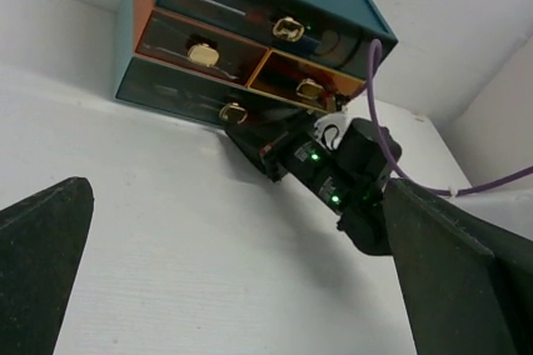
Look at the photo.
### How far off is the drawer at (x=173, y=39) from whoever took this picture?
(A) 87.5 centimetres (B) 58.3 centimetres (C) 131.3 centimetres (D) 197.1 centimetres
B

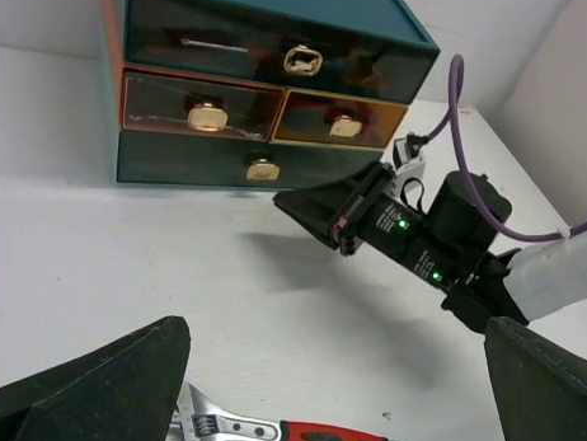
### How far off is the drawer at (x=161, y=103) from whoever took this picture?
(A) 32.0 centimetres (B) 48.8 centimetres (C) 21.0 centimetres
B

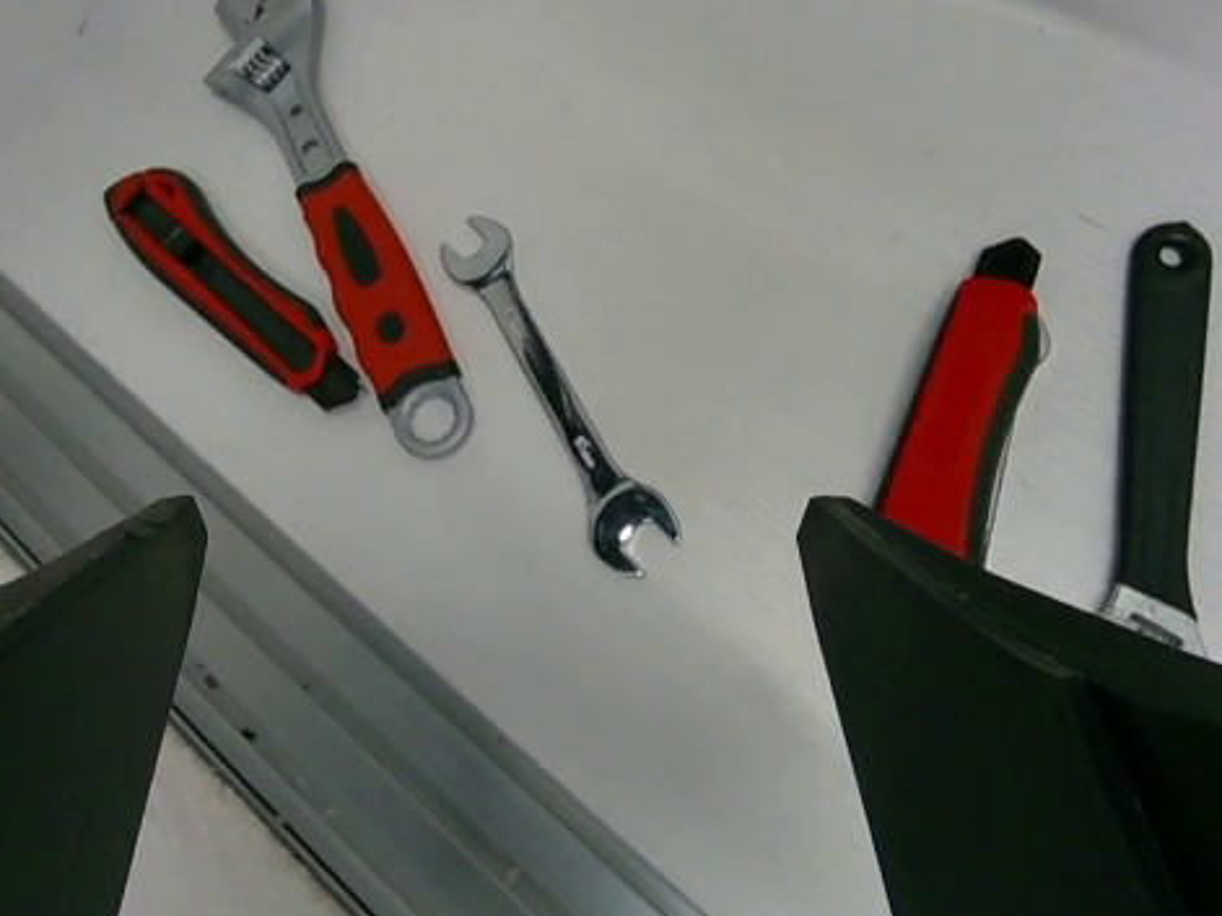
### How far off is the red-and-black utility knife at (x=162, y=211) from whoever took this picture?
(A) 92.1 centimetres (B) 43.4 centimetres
B

